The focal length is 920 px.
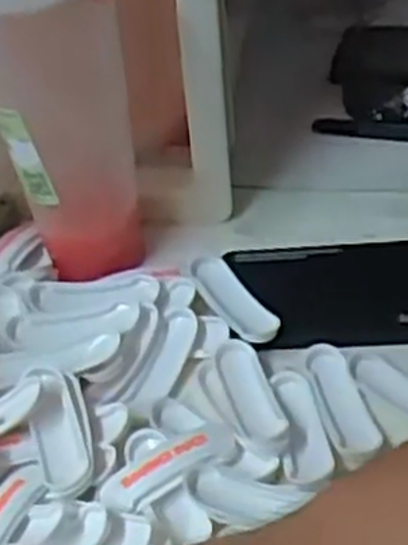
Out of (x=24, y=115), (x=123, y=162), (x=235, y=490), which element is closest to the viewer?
(x=235, y=490)

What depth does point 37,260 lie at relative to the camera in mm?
566

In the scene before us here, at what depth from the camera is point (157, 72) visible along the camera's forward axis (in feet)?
1.893

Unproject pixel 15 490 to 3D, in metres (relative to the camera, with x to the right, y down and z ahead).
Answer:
(-0.088, 0.102, 0.423)

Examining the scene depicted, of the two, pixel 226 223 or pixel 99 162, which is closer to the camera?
pixel 99 162

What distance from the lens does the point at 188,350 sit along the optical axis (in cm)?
48.8

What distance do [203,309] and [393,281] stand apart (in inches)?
4.16

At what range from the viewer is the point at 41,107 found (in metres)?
0.477

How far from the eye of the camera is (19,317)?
50.2 cm

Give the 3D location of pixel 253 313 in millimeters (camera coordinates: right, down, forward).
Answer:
(26, 22, 488)

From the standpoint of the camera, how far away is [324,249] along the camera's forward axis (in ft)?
1.768

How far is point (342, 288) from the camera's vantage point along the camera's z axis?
50.7 cm

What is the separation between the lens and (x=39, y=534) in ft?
1.335

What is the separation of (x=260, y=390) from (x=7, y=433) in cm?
12.7

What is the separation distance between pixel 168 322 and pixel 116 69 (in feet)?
0.443

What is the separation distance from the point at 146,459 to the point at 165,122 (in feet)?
0.831

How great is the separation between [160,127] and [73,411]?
0.227 m

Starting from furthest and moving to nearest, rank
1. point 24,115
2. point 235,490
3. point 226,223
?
point 226,223, point 24,115, point 235,490

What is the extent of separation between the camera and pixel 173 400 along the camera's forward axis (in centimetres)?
45.8

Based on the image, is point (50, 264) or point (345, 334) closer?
point (345, 334)

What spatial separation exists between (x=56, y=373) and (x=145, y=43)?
22.0 cm

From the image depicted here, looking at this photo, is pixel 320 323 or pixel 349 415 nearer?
pixel 349 415

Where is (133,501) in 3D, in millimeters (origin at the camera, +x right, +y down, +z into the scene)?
(-33, 105, 412)
